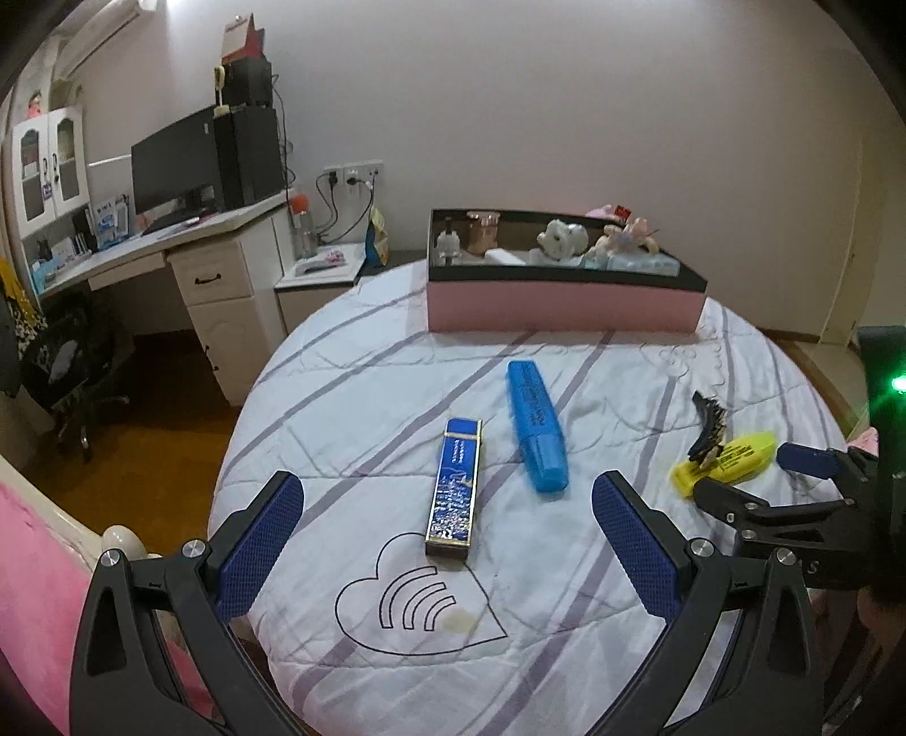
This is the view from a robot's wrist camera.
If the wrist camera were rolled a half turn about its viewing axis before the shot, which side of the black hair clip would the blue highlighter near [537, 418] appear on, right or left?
Right.

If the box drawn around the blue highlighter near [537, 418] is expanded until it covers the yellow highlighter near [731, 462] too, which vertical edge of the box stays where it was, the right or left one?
Left.

